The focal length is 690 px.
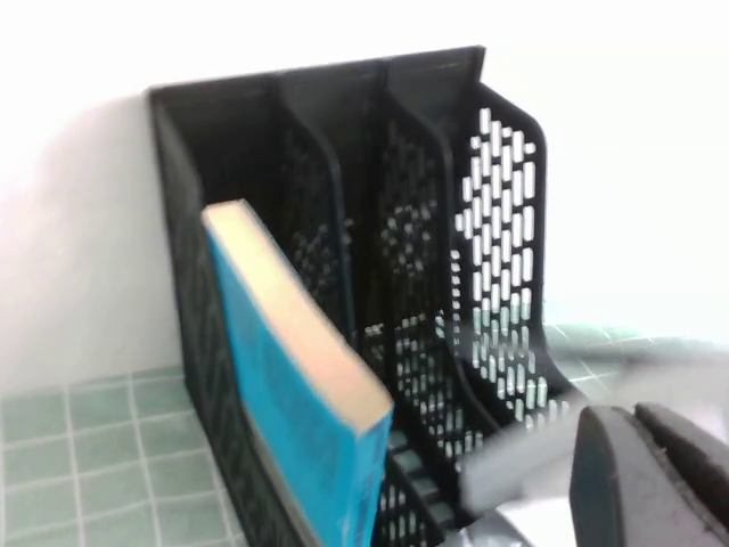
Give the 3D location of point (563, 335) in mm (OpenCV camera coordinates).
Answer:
(204, 57, 733)

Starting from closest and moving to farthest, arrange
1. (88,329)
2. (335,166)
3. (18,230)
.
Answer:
(335,166), (18,230), (88,329)

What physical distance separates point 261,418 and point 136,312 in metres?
0.223

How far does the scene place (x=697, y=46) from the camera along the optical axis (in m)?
0.614

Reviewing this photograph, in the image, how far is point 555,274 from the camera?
2.446 ft

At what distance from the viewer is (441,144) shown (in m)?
0.465

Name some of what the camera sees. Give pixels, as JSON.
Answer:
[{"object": "holder", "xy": [341, 172]}]

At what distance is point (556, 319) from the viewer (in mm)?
752

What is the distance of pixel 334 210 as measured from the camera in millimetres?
425

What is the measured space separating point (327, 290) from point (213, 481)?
0.196 metres

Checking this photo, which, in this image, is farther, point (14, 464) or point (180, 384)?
point (180, 384)

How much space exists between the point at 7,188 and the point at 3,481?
218 millimetres

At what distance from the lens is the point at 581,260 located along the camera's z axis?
74.9 centimetres

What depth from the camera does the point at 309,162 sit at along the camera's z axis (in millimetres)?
442

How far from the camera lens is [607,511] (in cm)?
9.7

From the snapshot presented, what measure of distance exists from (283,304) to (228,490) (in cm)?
25.8

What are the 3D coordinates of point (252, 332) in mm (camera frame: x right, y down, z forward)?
(-60, 26, 356)
